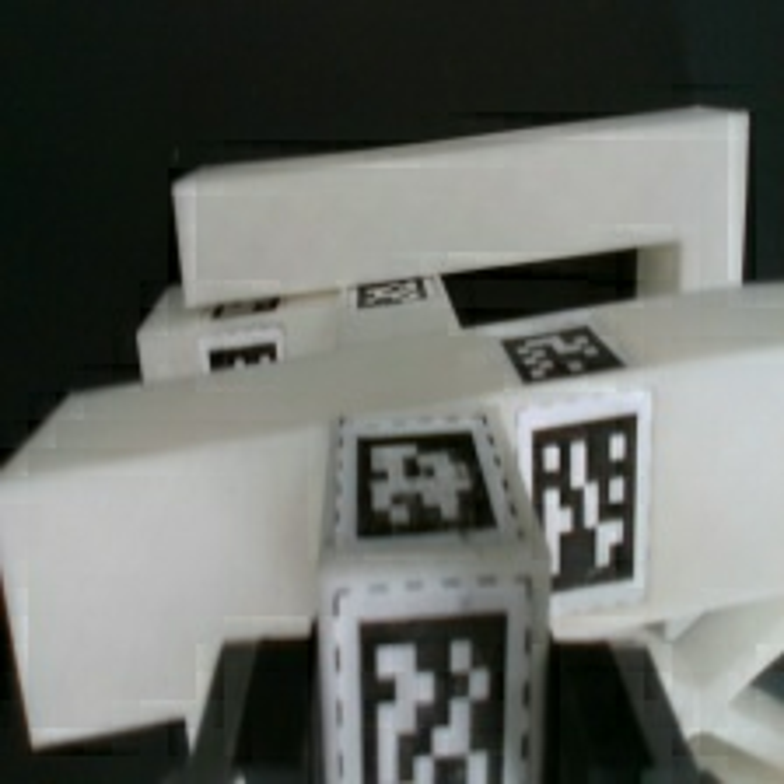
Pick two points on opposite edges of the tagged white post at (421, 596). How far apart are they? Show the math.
Actual size ≈ 2.9 cm
Endpoints: (320, 596), (547, 596)
Size in pixels = 547 - 320 = 227 px
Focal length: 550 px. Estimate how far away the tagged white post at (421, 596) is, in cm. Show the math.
Distance = focal length · actual size / size in pixels = 550 · 2.9 / 227 = 7.0 cm
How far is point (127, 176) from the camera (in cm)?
18.7
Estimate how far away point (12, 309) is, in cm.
19.2
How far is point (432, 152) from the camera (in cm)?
16.4
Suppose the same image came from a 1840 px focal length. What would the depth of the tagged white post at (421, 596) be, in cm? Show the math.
Distance = focal length · actual size / size in pixels = 1840 · 2.9 / 227 = 23.5 cm
